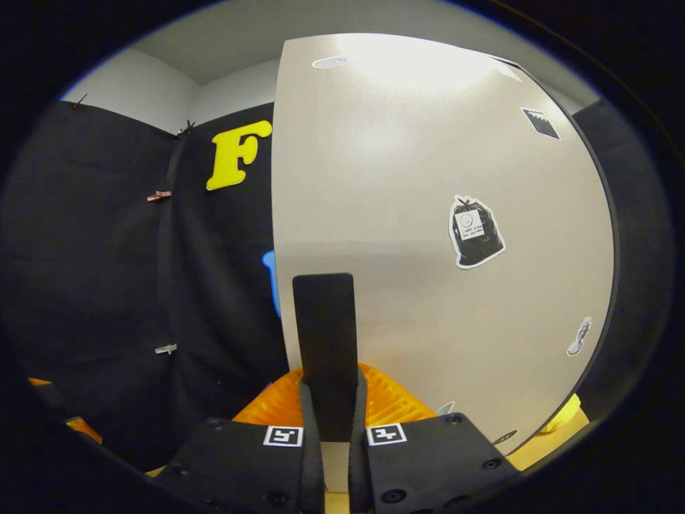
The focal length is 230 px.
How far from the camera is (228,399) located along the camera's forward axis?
62.0cm

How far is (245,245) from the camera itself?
71.3 centimetres

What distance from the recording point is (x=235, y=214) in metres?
0.709

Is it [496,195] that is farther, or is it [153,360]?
[153,360]

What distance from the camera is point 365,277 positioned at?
0.521 feet

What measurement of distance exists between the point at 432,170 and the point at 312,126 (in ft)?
0.343

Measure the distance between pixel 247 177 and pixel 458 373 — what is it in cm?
84.8

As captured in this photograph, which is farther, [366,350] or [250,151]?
[250,151]

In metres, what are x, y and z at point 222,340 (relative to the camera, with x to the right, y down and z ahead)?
(-0.400, 0.318, 0.649)

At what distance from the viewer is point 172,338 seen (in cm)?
57.4

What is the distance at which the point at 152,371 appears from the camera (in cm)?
52.7

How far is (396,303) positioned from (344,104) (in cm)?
19.1

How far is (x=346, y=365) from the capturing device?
106mm

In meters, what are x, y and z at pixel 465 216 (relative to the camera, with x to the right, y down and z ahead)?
(0.095, -0.035, 0.156)

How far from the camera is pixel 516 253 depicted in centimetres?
15.3

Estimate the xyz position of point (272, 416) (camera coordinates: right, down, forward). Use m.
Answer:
(-0.029, 0.077, 0.071)

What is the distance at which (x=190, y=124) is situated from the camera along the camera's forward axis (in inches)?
28.37

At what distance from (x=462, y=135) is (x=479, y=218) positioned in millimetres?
84

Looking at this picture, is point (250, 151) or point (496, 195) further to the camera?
point (250, 151)

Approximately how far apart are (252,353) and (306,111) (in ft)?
2.551

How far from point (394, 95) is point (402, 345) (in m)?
0.243
